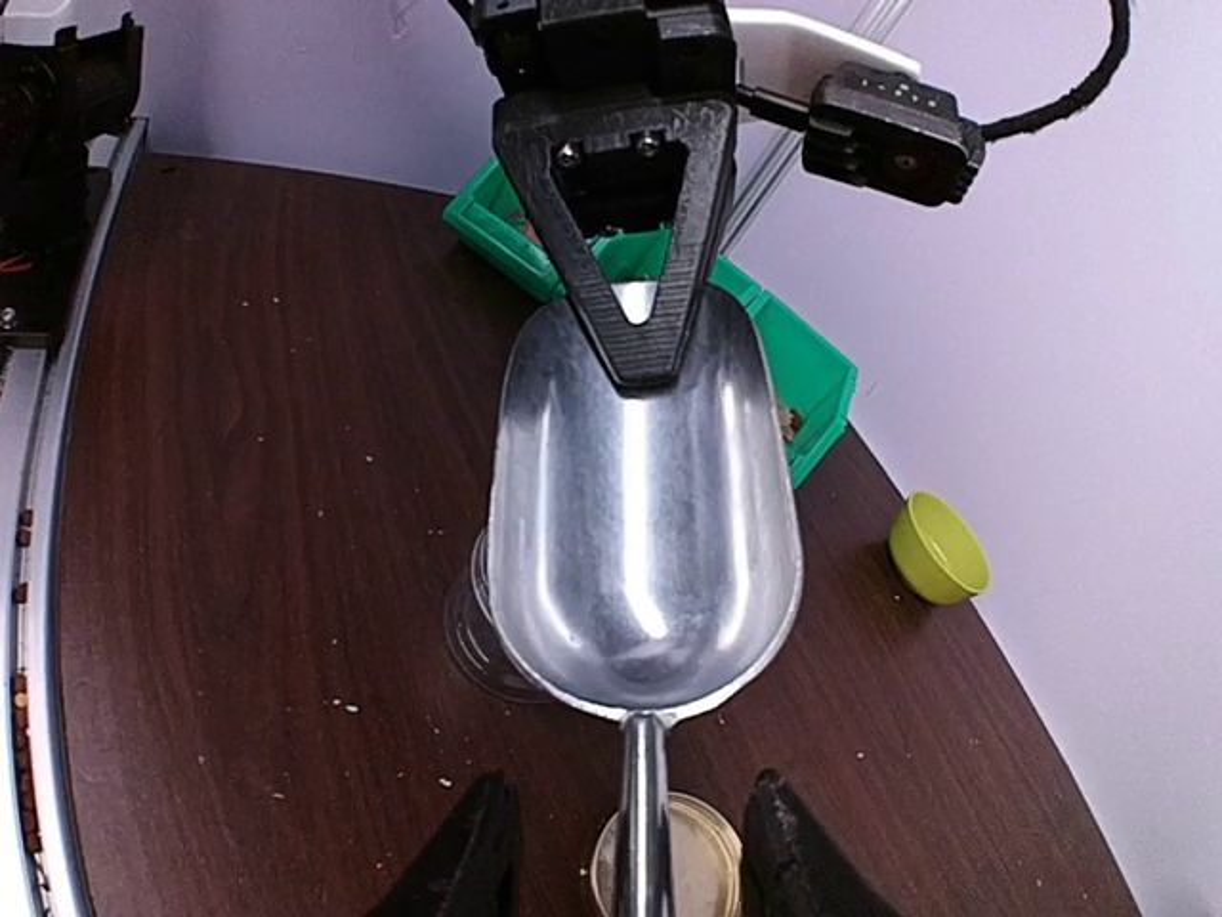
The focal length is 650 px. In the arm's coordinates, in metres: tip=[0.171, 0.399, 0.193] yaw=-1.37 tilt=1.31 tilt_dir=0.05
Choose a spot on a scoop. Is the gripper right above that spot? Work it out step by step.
Scoop: pixel (646, 549)
Spot straight below the gripper: (403, 913)
Error right in the picture ≈ 0.009 m
Error up in the picture ≈ 0.063 m
Picture right, in the arm's axes = (cos(yaw), sin(yaw)) = (cos(-1.37), sin(-1.37)) = (0.199, -0.980)
Picture up, in the arm's axes = (-sin(yaw), cos(yaw)) = (0.980, 0.199)
Move = error right × picture right + error up × picture up = 0.009 × (0.199, -0.980) + 0.063 × (0.980, 0.199) = (0.064, 0.004) m
New position = tip + move = (0.171, 0.399) + (0.064, 0.004) = (0.235, 0.403) m
Distance to move = √(0.064² + 0.004²) = 0.064 m
Lined up (within 0.02 m)? 0.064 ≥ 0.02, so no
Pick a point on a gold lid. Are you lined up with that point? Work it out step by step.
Gold lid: pixel (707, 849)
Spot straight below the gripper: (403, 913)
Error right in the picture ≈ 0.144 m
Error up in the picture ≈ 0.048 m
Picture right, in the arm's axes = (cos(yaw), sin(yaw)) = (cos(-1.37), sin(-1.37)) = (0.199, -0.980)
Picture up, in the arm's axes = (-sin(yaw), cos(yaw)) = (0.980, 0.199)
Move = error right × picture right + error up × picture up = 0.144 × (0.199, -0.980) + 0.048 × (0.980, 0.199) = (0.076, -0.132) m
New position = tip + move = (0.171, 0.399) + (0.076, -0.132) = (0.247, 0.267) m
Distance to move = √(0.076² + (-0.132)²) = 0.152 m
Lined up (within 0.02 m)? 0.152 ≥ 0.02, so no
